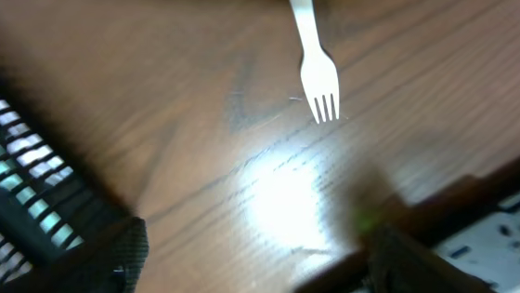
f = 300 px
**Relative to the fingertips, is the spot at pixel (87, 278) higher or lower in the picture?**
lower

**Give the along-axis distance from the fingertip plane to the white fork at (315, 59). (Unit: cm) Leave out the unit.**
15.8

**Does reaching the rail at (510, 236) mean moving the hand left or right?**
right

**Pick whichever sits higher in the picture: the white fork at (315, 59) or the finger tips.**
the white fork at (315, 59)

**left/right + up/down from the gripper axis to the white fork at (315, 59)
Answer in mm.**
43 right, 27 up

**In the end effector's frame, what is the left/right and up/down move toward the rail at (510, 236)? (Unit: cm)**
17.7 right, 8.2 down

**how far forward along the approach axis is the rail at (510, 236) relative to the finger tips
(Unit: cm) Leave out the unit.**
9.0

